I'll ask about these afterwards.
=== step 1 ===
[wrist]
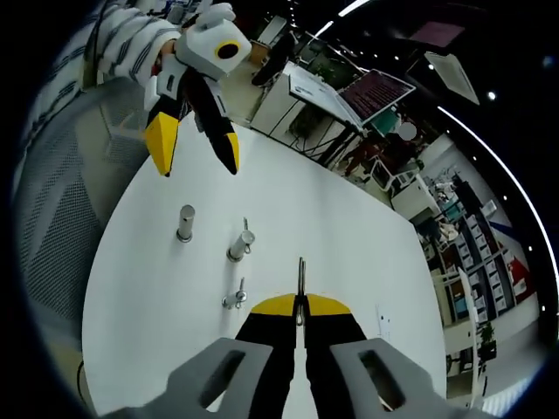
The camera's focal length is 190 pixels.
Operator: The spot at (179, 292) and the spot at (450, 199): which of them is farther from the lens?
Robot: spot at (450, 199)
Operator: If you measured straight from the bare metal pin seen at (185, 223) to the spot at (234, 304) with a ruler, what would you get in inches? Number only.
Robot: 5
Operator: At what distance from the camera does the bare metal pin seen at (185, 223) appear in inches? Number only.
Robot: 8
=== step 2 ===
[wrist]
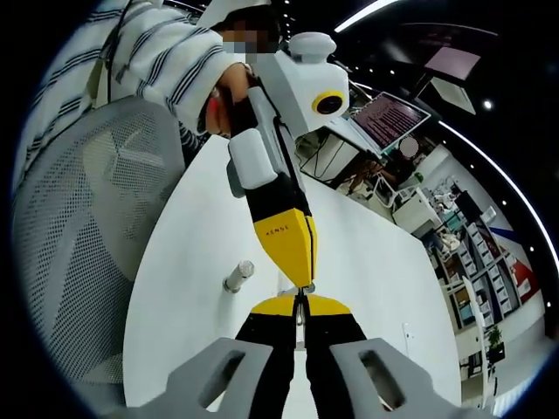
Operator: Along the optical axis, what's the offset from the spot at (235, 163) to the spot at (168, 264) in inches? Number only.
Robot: 4
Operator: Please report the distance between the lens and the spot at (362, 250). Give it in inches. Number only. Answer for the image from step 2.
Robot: 19
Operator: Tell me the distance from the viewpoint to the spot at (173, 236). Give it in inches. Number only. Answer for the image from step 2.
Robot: 9
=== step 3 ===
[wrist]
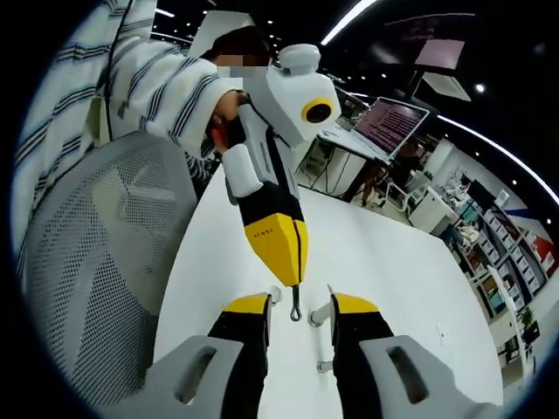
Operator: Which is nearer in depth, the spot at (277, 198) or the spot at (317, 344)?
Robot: spot at (277, 198)
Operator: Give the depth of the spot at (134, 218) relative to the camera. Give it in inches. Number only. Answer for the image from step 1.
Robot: 8
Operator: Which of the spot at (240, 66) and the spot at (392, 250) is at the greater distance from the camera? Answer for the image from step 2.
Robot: spot at (392, 250)
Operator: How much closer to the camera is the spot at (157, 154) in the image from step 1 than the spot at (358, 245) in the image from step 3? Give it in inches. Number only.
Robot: 13
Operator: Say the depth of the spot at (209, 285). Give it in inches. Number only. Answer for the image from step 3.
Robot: 9
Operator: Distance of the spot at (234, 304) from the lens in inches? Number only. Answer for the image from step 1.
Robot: 8
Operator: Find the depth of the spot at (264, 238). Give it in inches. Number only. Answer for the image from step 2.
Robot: 4
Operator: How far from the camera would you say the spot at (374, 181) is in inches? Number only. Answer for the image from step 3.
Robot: 86
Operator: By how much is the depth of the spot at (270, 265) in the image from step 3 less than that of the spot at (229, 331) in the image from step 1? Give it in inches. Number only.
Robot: 4
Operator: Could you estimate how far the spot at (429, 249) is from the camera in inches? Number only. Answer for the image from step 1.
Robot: 122
